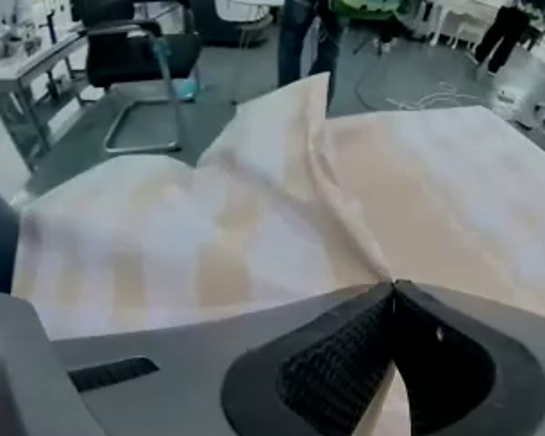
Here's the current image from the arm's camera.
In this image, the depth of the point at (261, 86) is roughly 73.0 inches.
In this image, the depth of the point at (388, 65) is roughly 84.0 inches.
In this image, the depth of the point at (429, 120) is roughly 13.4 inches.
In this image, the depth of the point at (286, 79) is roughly 51.1 inches.
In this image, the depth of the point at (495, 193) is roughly 9.8 inches.
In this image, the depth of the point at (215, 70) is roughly 79.2 inches.
